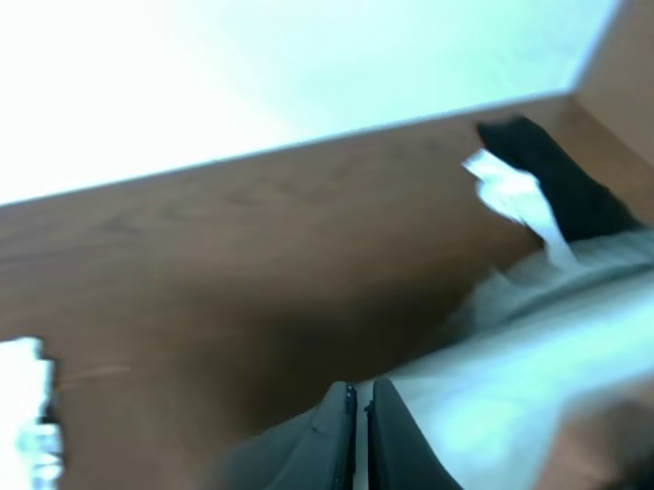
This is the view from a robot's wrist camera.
Depth estimate for point [250, 131], please. Measure in centimeters. Reply in plain English. 82.0 centimetres.
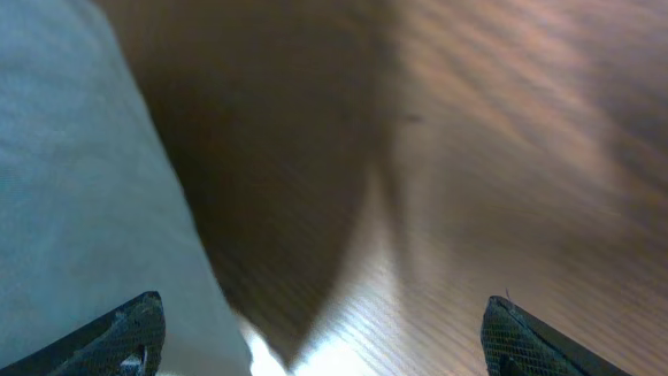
Depth estimate for point [604, 35], please. Measure in centimeters. Reply in plain English. 18.9 centimetres.
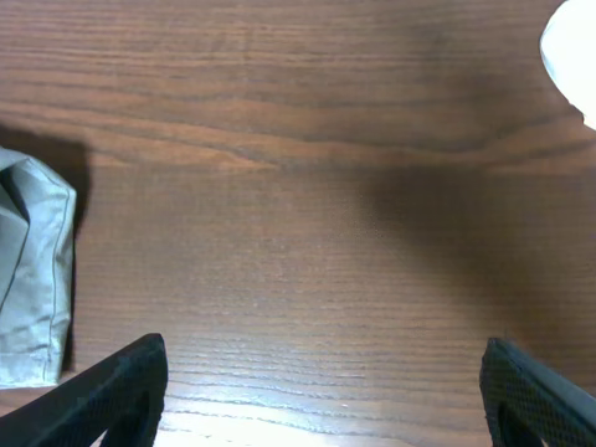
Depth estimate for point [525, 245], please. Measure in centimeters. Reply in plain English. 25.0 centimetres.
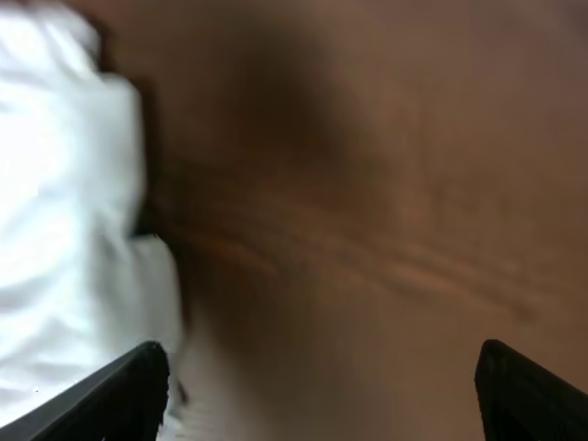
Depth estimate for point [289, 94], please. Measure in centimeters. Reply in plain English. 24.6 centimetres.
